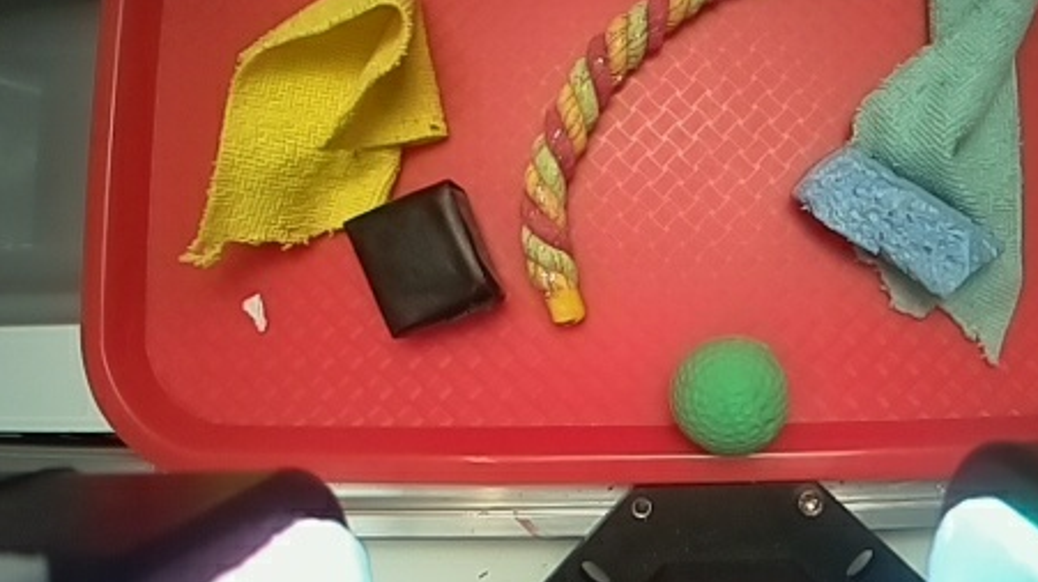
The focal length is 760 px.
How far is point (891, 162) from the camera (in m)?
0.272
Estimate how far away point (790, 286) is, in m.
0.288
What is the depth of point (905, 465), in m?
0.268
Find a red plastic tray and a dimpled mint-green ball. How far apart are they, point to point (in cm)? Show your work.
Red plastic tray: pixel (155, 26), depth ≈ 29.9 cm
Dimpled mint-green ball: pixel (728, 396), depth ≈ 24.9 cm
Difference in the image plane ≈ 26.4 cm
Depth difference = 29.9 − 24.9 = 5.0 cm
Straight-line distance = √(difference in the image plane² + depth difference²) = √(26.4² + 5.0²) = 26.9 cm
